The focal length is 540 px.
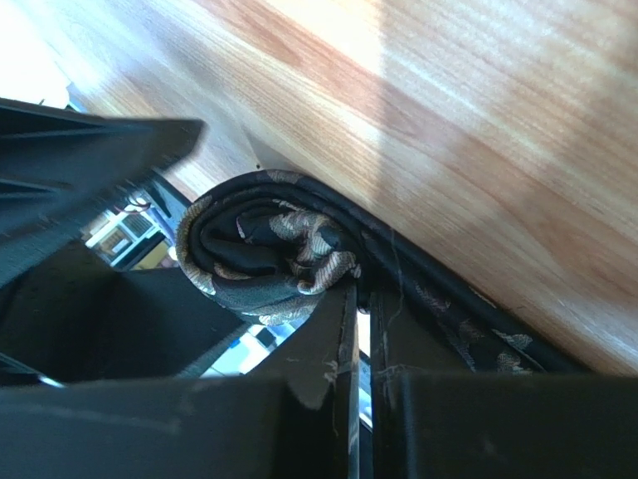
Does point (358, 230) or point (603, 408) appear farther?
point (358, 230)

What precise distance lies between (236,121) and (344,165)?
51 millimetres

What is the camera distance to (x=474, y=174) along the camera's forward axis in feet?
0.270

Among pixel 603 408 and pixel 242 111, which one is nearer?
pixel 603 408

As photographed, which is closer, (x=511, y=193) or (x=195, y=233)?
(x=511, y=193)

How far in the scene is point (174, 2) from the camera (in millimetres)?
122

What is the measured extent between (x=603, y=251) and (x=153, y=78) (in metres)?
0.169

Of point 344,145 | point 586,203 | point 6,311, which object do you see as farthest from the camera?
point 6,311

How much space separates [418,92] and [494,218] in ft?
0.085

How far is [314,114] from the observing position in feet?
0.365

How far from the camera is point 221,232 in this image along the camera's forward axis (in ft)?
0.482

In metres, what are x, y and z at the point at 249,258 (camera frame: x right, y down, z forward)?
(-0.018, 0.005, 0.141)

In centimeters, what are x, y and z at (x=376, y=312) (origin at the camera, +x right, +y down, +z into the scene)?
(1.2, 1.5, 11.0)

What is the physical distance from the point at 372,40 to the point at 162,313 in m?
0.169

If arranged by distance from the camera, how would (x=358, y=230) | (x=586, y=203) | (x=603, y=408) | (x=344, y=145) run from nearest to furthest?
(x=603, y=408) → (x=586, y=203) → (x=344, y=145) → (x=358, y=230)

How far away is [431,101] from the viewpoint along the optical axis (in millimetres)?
76

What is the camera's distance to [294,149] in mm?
138

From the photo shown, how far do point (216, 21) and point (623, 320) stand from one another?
0.096 meters

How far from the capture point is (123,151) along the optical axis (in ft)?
0.471

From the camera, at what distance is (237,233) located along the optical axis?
0.485 ft

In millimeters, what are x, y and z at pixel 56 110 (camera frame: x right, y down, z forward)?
(-73, -36, 156)

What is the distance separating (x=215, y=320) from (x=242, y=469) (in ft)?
0.594

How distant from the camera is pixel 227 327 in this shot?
206mm
